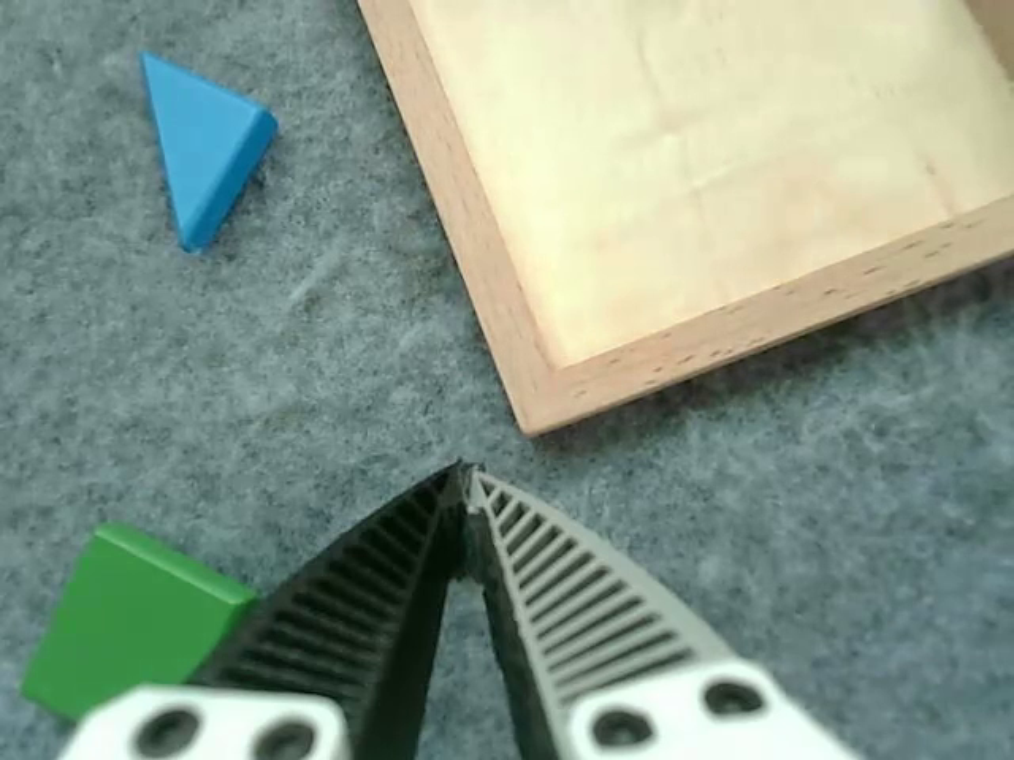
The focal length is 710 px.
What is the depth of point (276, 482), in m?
0.145
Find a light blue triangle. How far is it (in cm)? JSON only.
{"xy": [202, 138], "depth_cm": 15.0}
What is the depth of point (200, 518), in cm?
14.6
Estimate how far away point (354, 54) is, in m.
0.157
